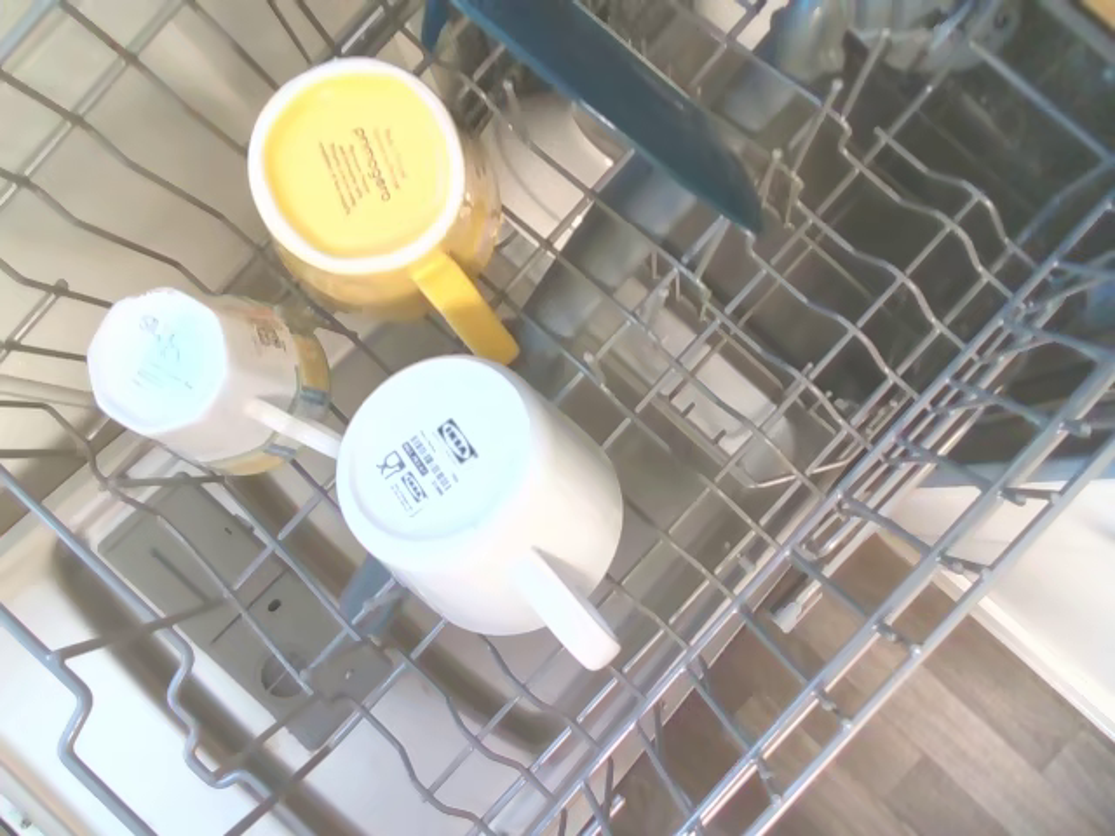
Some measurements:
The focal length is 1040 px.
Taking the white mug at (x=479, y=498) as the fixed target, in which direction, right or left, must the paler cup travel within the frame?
Right

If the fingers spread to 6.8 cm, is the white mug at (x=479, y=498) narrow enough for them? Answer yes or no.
No

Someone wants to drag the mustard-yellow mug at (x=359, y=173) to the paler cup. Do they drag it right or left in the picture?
Left

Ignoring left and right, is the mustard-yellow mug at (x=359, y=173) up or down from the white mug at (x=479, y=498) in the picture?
Up

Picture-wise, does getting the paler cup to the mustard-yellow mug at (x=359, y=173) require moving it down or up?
Up

